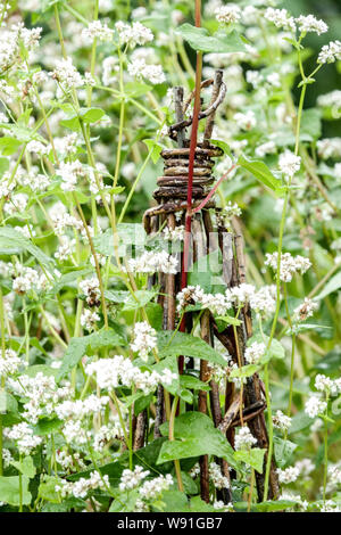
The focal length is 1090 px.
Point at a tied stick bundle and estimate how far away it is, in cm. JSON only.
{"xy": [233, 276], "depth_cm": 136.3}
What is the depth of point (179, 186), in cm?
135.2
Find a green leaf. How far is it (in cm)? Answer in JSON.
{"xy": [194, 439], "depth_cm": 124.0}
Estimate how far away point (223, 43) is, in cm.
126.2
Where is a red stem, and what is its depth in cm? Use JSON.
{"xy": [213, 190], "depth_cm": 131.6}
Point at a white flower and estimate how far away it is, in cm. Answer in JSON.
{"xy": [288, 264], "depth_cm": 133.5}
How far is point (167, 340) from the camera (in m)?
1.317
